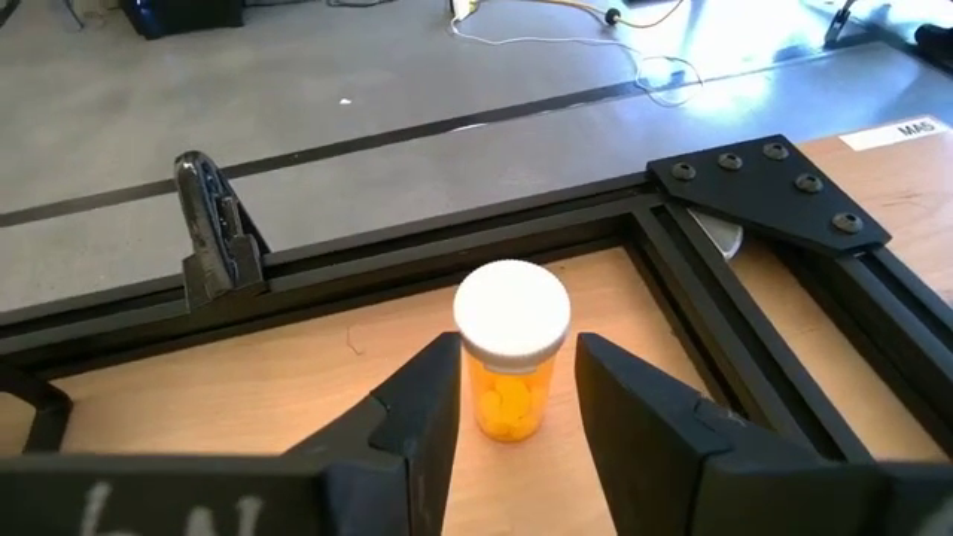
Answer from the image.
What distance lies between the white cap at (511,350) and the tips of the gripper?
1.1 cm in a straight line.
